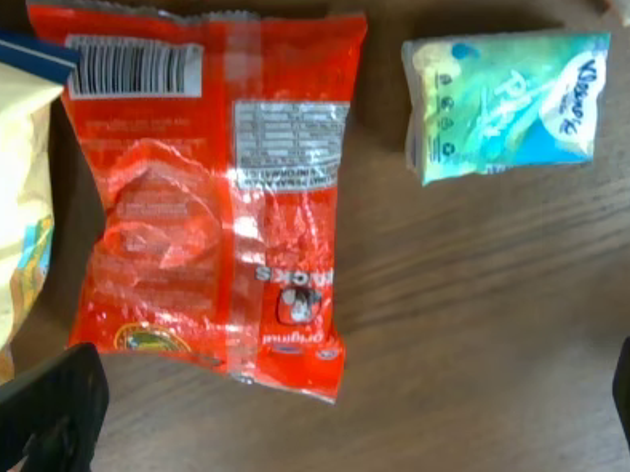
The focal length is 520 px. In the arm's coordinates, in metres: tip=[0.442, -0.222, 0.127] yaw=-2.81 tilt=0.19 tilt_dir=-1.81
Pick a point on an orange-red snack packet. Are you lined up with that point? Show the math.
Orange-red snack packet: at (208, 96)
Where the gripper would land: (334, 198)
Offset right in the image ≈ -0.041 m
Offset up in the image ≈ 0.037 m
Image right, in the arm's axes = (cos(yaw), sin(yaw)) = (cos(-2.81), sin(-2.81)) = (-0.946, -0.326)
Image up, in the arm's axes = (-sin(yaw), cos(yaw)) = (0.326, -0.946)
Move = offset right * image right + offset up * image up = -0.041 * (-0.946, -0.326) + 0.037 * (0.326, -0.946) = (0.051, -0.022) m
Target = tip + move = (0.442, -0.222) + (0.051, -0.022) = (0.493, -0.244) m
Length of the move = sqrt(0.051^2 + (-0.022)^2) = 0.056 m
Lined up (within 0.02 m)? 0.056 >= 0.02, so no
